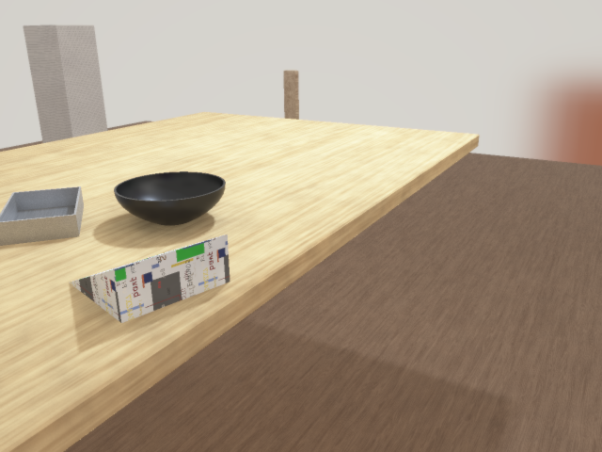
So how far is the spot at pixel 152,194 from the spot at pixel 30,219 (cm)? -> 16.5 centimetres
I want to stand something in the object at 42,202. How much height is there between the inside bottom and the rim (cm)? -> 2.6 centimetres
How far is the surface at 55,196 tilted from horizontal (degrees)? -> 90°
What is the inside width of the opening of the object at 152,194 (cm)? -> 13.6 centimetres
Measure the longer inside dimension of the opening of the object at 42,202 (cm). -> 12.9 centimetres
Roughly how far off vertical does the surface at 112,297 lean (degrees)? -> 0°
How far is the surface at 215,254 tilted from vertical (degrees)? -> 0°
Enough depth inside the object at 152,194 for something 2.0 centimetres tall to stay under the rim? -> yes
